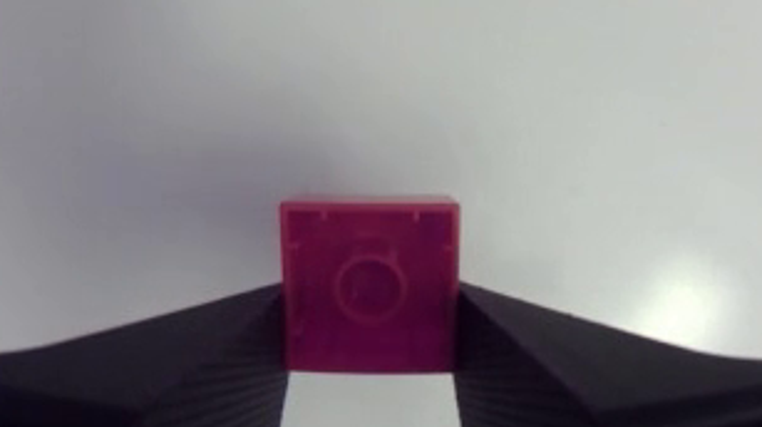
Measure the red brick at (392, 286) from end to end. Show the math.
True size ≈ 3.1 cm
Edges: (281, 286), (457, 286)
Size in pixels = 457 − 281 = 176 px
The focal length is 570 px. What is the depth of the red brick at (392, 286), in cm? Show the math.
Depth = focal length × true size / size in pixels = 570 × 3.1 / 176 = 10.0 cm
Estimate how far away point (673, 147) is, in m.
0.157
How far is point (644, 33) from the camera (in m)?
0.161
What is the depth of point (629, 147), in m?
0.158
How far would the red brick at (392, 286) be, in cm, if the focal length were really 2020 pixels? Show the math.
Depth = focal length × true size / size in pixels = 2020 × 3.1 / 176 = 35.6 cm
